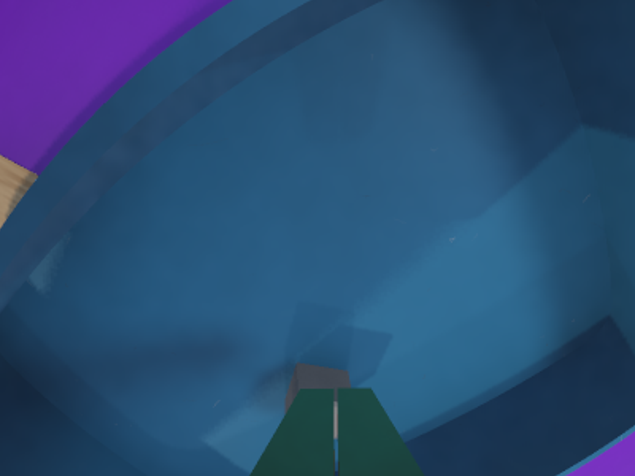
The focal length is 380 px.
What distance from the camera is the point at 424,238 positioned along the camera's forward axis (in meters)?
0.109

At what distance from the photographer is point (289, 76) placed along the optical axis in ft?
0.295

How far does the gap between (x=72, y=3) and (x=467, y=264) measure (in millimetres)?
144

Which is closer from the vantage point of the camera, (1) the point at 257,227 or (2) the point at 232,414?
(1) the point at 257,227

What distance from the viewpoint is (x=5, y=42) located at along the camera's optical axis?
7.8 centimetres

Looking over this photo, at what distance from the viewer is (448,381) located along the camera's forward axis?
0.133 m

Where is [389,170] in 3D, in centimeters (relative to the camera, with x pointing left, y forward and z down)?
(-1.9, 10.1, -1.9)

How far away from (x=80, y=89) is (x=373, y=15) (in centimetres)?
8.2

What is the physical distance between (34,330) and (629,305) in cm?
23.1

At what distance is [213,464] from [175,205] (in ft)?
0.397

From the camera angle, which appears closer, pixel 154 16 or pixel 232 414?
pixel 154 16

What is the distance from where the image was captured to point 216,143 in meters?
0.095

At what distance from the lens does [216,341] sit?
0.391ft

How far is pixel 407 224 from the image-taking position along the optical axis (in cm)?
10.7

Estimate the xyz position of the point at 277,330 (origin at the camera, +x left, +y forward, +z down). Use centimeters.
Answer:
(1.3, 11.9, 3.0)

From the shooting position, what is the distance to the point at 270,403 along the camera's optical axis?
0.132 meters

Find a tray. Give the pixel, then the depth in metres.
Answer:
(354, 234), 0.107 metres
